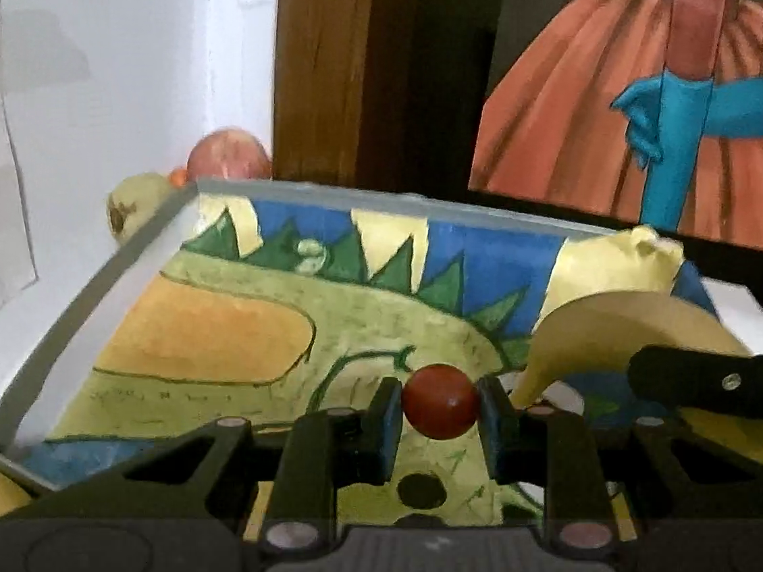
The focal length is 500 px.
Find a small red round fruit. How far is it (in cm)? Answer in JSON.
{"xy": [440, 398], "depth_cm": 13.4}
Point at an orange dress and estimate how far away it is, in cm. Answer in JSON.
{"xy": [676, 11], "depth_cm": 50.2}
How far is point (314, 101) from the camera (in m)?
0.39
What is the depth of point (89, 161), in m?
0.26
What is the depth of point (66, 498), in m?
0.06
